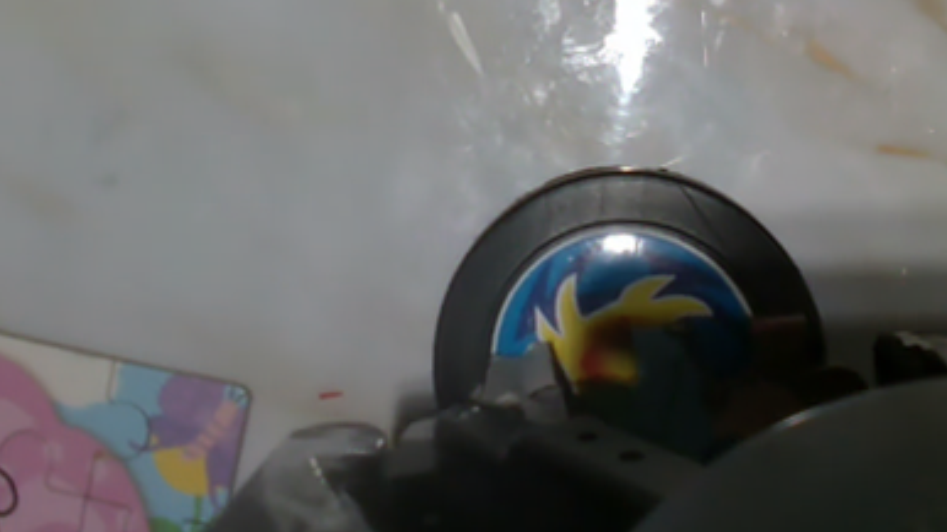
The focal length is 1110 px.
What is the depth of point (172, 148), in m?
0.243
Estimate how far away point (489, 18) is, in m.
0.239
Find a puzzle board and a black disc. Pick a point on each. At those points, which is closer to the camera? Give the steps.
Puzzle board: at (89, 444), depth ~ 24.0 cm
Black disc: at (621, 243), depth ~ 20.0 cm
Compare the depths: 20.0 < 24.0
Closer to the camera: black disc
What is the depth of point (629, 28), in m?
0.236
